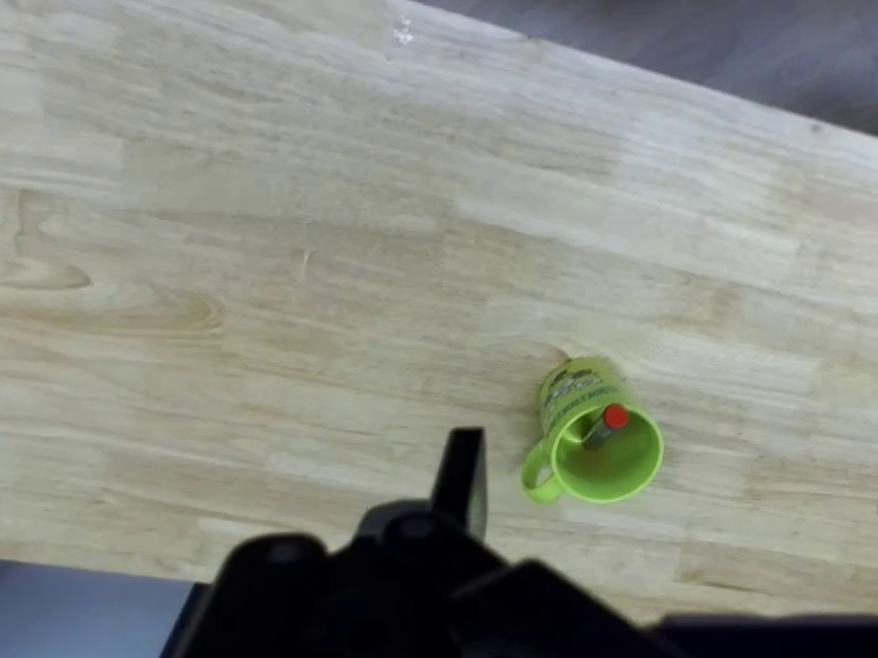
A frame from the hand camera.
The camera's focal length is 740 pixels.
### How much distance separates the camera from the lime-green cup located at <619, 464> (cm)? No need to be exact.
about 59 centimetres

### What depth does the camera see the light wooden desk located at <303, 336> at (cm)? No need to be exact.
about 59 centimetres

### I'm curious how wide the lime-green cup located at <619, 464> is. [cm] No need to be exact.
about 9 centimetres

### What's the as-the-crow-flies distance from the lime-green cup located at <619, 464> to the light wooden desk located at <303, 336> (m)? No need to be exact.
about 0.27 metres

